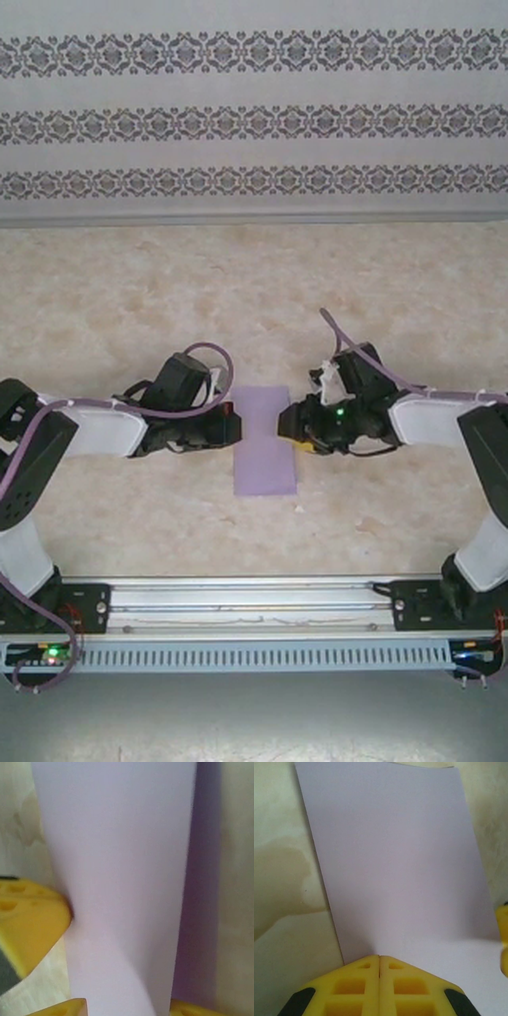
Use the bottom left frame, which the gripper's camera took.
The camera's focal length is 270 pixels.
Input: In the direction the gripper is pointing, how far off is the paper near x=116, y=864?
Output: 3.7 cm
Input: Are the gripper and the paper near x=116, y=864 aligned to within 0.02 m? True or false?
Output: false
